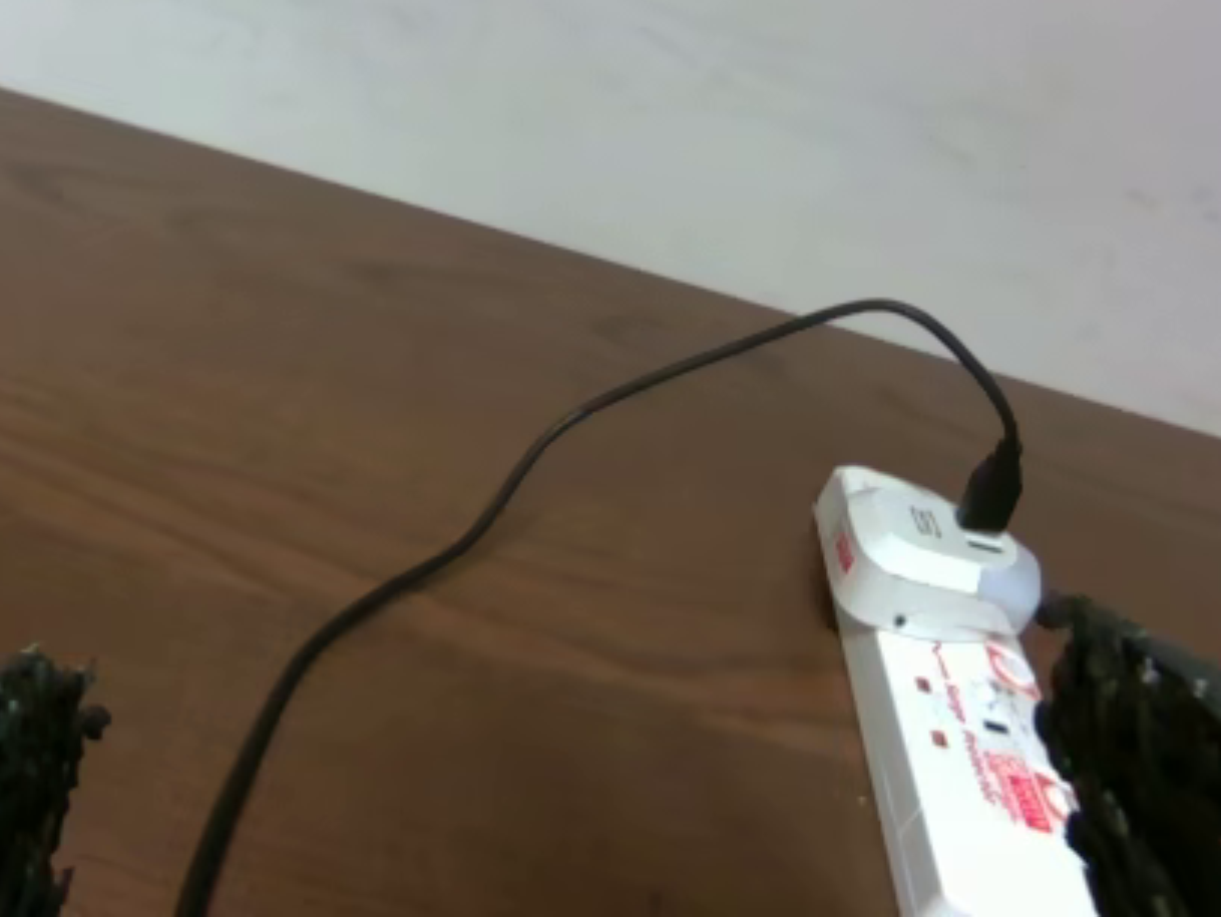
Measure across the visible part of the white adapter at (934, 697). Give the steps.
Real span ≈ 6.1 cm
Opposite edges: (857, 714), (1033, 677)
Apparent span = √((1033 − 857)² + (714 − 677)²) = 180 px
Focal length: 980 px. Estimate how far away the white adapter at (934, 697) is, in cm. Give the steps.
Distance = focal length × real span / apparent span = 980 × 6.1 / 180 = 33.2 cm
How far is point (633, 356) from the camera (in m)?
0.524
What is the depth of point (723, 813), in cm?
29.2
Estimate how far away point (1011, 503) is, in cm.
34.2
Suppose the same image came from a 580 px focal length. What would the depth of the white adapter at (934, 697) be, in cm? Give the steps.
Distance = focal length × real span / apparent span = 580 × 6.1 / 180 = 19.7 cm
